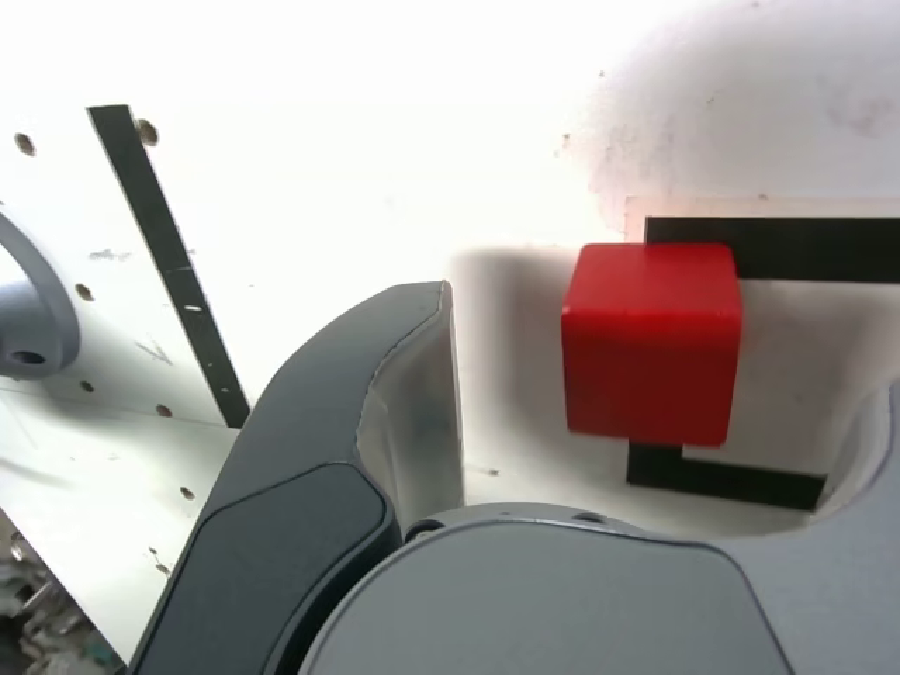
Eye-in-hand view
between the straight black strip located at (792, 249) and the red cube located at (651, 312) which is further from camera The more distant is the straight black strip.
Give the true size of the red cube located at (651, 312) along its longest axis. It's 5.4 cm long.
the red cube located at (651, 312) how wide Maybe 3.8 cm.
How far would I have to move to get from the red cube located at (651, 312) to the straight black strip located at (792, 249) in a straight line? I get 5.3 cm.
